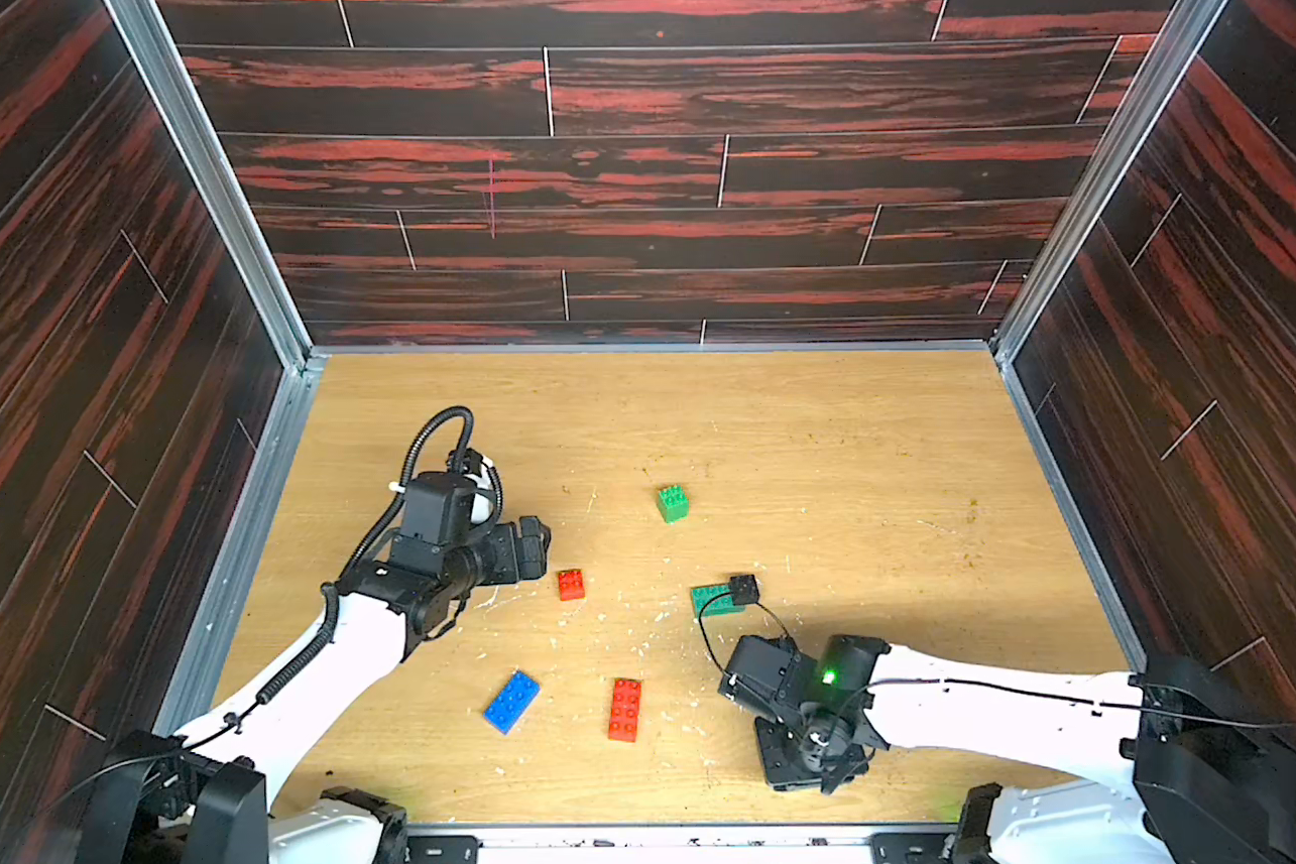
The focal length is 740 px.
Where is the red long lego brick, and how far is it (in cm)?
(624, 699), 85.6 cm
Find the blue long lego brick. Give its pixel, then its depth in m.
(515, 697), 0.848 m
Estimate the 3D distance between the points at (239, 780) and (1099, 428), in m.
1.089
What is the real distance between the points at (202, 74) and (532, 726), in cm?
87.7
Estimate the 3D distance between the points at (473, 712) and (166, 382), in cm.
54.9
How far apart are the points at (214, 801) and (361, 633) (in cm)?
19.4
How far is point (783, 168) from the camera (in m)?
0.982
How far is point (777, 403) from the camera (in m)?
1.164
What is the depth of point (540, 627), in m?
0.924
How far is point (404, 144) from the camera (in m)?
0.962
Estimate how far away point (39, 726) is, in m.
0.712
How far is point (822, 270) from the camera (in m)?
1.128
